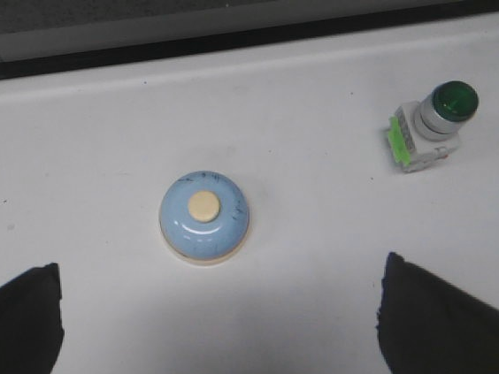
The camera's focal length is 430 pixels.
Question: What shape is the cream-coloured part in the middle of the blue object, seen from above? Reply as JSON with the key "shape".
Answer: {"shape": "round"}

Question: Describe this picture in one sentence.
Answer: A blue dome-shaped object with a cream button on top and a push button with a dark green cap sit on a white surface, with two dark gripper fingers at the bottom corners.

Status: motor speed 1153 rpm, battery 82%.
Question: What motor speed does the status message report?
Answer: The motor speed is 1153 rpm.

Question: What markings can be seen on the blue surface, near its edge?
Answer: Small dark marks

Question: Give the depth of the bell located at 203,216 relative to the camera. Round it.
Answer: 27 cm.

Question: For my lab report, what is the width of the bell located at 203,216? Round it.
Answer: 6 cm wide.

